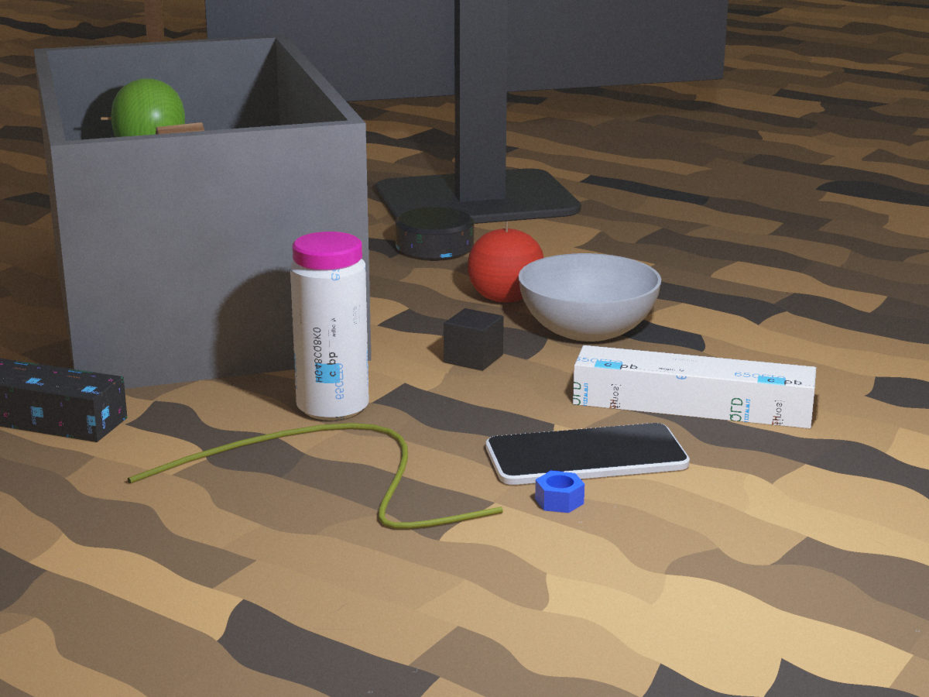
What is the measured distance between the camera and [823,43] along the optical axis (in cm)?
265.5

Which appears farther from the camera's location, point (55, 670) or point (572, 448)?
point (572, 448)

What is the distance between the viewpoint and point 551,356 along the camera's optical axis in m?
1.407

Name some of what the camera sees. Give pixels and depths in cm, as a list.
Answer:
- jar (330, 325): 124.4 cm
- cube (473, 339): 136.9 cm

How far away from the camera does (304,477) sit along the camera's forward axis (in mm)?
1191

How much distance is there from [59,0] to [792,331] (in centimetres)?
201.5

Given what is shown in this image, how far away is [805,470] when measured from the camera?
120.3cm

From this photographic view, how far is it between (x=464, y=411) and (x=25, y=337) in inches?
17.39

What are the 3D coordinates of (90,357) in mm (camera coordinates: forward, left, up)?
(1322, 320, -8)

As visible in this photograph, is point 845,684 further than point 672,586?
No

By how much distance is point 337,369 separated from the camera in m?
1.260

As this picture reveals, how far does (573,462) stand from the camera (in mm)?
1196

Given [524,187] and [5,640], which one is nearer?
[5,640]

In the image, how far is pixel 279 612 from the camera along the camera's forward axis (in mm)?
1017

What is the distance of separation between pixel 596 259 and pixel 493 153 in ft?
1.076

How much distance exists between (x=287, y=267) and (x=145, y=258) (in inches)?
4.79

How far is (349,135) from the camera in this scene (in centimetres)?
131.2

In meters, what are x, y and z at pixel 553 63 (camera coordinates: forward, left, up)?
(1.790, -0.103, 0.330)
